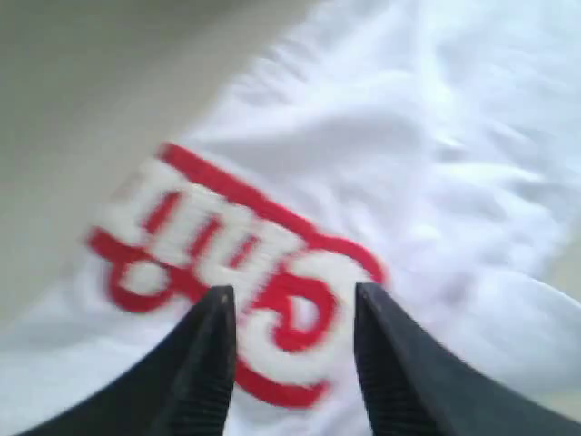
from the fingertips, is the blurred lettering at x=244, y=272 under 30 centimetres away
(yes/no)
yes
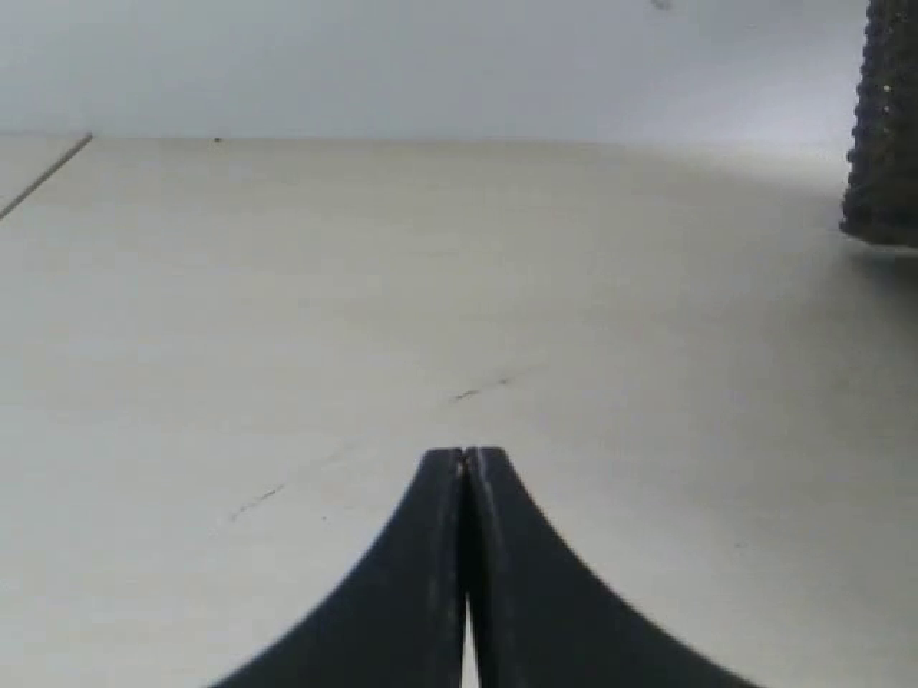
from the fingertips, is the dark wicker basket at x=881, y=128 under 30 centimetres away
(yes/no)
no
